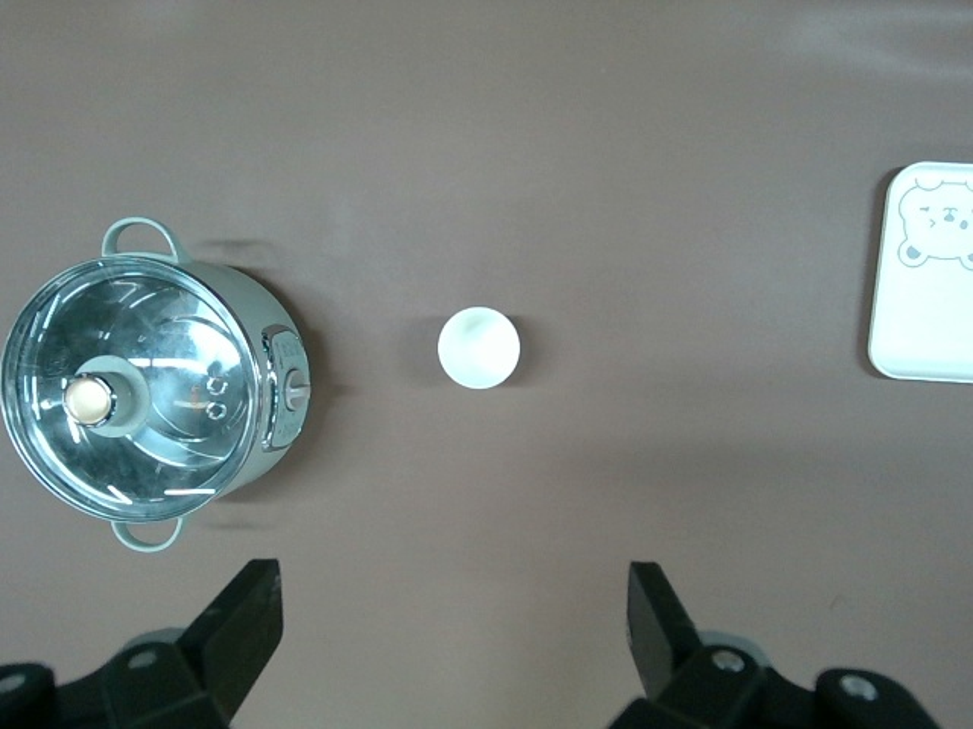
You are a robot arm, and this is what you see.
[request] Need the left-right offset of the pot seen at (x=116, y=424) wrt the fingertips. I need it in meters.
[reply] left: 0.299
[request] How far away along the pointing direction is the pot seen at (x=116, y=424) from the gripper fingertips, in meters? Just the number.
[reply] 0.317
